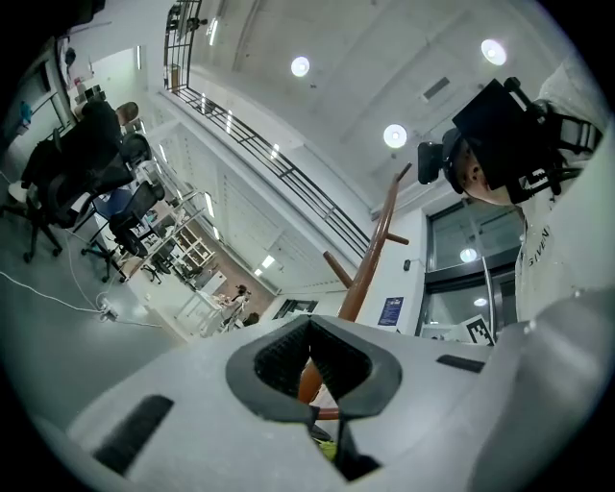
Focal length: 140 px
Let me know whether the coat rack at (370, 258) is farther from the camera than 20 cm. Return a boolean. True
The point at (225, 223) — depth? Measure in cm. About 486.9 cm
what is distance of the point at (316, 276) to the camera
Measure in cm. About 393.5 cm
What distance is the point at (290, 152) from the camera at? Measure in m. About 3.555 m
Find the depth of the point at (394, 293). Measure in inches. About 79.5 in
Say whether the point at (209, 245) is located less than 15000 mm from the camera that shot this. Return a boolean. True
